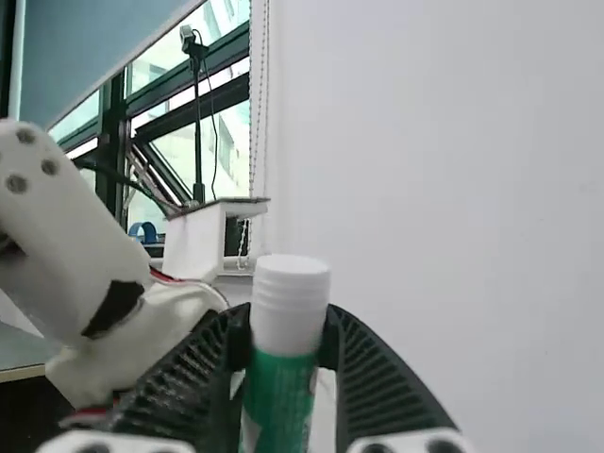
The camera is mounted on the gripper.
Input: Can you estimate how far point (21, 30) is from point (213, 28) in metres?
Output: 1.635 m.
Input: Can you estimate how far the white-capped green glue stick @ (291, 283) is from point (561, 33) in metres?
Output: 0.426 m.
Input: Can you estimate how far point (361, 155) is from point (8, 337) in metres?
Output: 1.257 m.
